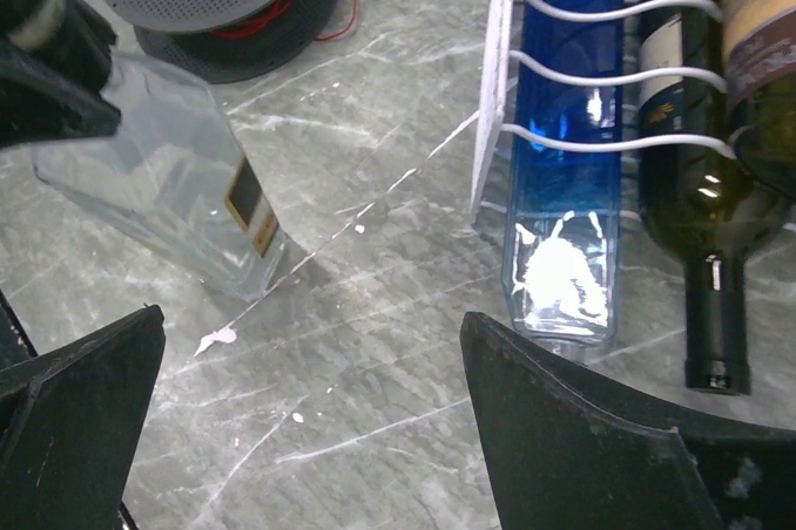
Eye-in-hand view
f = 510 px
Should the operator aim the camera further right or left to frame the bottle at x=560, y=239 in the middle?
right
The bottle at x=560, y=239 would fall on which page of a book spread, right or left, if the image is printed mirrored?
left
